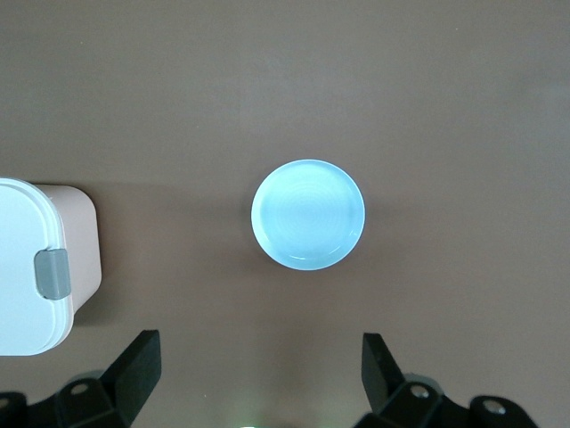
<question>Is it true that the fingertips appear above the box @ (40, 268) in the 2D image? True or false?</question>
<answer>False.</answer>
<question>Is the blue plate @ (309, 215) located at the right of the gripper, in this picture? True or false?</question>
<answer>True.</answer>
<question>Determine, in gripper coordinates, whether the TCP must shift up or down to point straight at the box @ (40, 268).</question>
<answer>Shift down.</answer>
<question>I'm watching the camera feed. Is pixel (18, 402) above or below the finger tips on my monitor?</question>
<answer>In the photo, pixel (18, 402) is below the finger tips.</answer>
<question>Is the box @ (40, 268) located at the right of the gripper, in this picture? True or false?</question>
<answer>False.</answer>
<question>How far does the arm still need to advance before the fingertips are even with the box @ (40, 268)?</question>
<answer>Still 26.3 cm.</answer>
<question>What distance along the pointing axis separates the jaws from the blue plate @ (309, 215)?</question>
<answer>Close to 41.9 cm.</answer>
